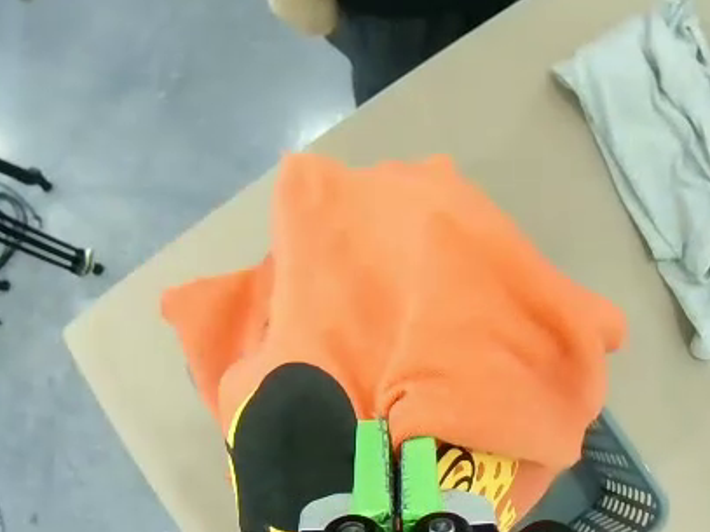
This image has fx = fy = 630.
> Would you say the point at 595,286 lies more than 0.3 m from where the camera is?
Yes.
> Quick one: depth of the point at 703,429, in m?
0.50
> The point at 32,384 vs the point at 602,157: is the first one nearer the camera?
No.
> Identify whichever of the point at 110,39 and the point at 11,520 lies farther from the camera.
point at 110,39
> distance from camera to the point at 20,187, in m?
1.59
